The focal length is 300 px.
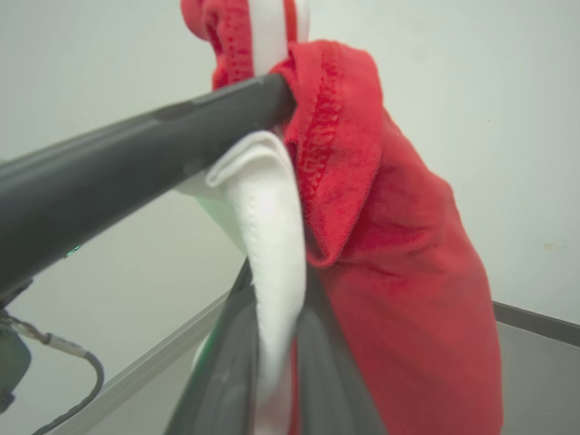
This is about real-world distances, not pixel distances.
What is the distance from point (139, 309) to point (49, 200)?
0.655 m

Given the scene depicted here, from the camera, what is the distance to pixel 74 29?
49.7cm

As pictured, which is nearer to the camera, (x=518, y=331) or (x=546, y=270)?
(x=546, y=270)

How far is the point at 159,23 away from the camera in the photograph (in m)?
0.592

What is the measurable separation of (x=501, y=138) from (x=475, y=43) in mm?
144

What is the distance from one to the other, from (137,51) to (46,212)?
25.11 inches

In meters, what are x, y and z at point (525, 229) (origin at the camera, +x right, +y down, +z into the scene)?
(0.402, 0.020, 0.491)

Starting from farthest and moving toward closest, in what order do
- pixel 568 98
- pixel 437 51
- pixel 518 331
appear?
1. pixel 518 331
2. pixel 437 51
3. pixel 568 98

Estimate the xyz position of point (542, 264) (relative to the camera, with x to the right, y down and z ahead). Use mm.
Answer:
(441, 82, 495)

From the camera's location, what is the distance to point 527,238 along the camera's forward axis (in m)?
0.495

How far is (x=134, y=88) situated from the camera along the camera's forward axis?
0.568 metres

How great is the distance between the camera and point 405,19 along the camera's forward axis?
0.480 m

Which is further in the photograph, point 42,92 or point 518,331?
point 518,331

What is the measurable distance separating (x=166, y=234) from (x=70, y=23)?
1.326ft

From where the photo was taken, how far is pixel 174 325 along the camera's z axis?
69.8 cm

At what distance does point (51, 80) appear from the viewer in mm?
484

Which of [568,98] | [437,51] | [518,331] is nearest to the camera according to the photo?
[568,98]

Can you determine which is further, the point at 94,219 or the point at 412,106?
the point at 412,106

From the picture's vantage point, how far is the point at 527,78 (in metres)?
0.407

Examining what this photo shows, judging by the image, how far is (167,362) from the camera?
665 mm

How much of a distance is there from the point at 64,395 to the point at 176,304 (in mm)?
269

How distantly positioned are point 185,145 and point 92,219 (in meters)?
0.028

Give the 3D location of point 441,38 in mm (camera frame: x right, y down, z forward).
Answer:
(231, -272, 458)
